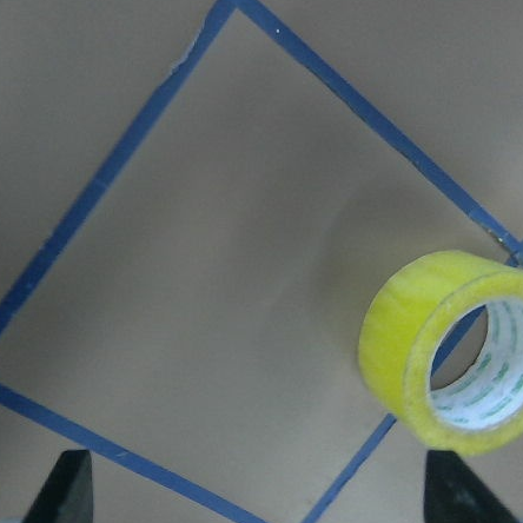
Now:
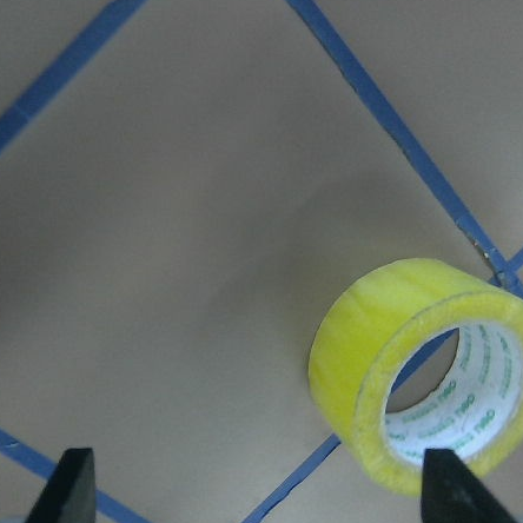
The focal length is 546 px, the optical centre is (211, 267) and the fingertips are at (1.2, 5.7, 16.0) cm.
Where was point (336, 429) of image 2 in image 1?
[390, 409]
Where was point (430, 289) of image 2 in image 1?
[453, 276]
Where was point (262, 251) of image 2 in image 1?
[304, 263]
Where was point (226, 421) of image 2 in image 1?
[294, 413]
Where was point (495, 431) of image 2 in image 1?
out of view
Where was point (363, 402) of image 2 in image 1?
[409, 380]
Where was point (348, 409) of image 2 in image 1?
[397, 388]
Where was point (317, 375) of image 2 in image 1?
[366, 363]
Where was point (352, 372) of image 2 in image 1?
[396, 356]
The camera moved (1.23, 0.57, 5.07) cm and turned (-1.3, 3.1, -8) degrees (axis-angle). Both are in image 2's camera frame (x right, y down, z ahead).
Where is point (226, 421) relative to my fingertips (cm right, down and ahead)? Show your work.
Match in image 1: (294, 413)
Lens distortion: small
Corrected for the turn = (294, 413) rotated by (1.3, -3.1, 8) degrees = (244, 407)
Shift in x = 244 - 226 = 18 px
Pixels from centre = 244 - 211 = 33 px
Depth = (focal length * move right - pixels from centre * move ahead) / shift = (546 * 1.23 - 33 * 5.07) / 18 = (671.58 - 167.31) / 18 = 504.27 / 18 = 28.0 cm
Right of the camera = (x - centre x) * depth / focal length = (226 - 211) * 28.0 / 546 = 0.8 cm
Down from the camera = (y - centre y) * depth / focal length = (421 - 267) * 28.0 / 546 = 7.9 cm
From the fingertips = (right, down, depth) - fingertips = (0.8, 7.9, 28.0) - (1.2, 5.7, 16.0) = (-0.4, 2.2, 12.0) cm
Would the fingertips close on that exact spot? no
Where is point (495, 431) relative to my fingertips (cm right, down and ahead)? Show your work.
Match in image 1: out of view, so can't triangulate
Depth by eye ~ 27.7 cm
Right of the camera = (x - centre x) * depth / focal length = (495 - 211) * 27.7 / 546 = 14.4 cm
Down from the camera = (y - centre y) * depth / focal length = (431 - 267) * 27.7 / 546 = 8.3 cm
From the fingertips = (right, down, depth) - fingertips = (14.4, 8.3, 27.7) - (1.2, 5.7, 16.0) = (13.2, 2.6, 11.7) cm
Would the fingertips close on that exact spot? no
